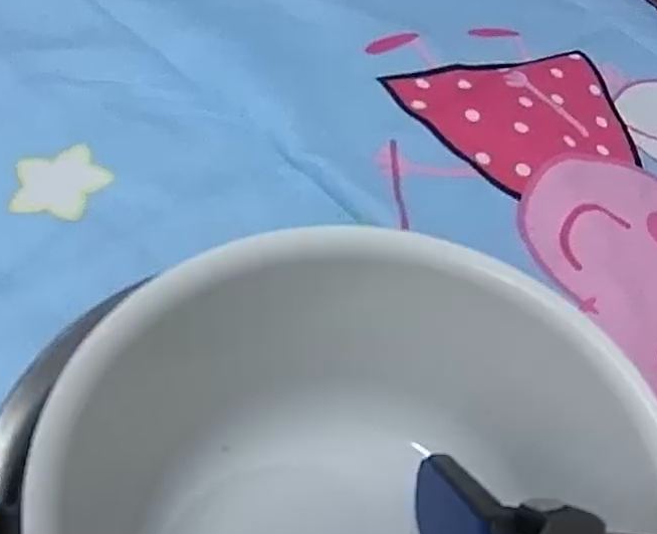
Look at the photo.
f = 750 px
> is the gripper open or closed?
can't tell, only part of it is visible
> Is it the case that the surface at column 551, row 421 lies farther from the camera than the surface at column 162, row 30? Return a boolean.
false
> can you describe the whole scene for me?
a big white bowl fills the lower part of the view, with a dark, shiny curved object partly hidden behind its left side. under it is a light blue cloth printed with a pale yellow star and an upside-down pink cartoon character in a red polka dot outfit. a black and dark blue piece, likely part of the gripper, pokes in at the bottom right in front of the bowl.
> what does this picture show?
a white bowl sits on a light blue cloth printed with cartoon designs, with part of a dark gripper showing at the bottom edge.
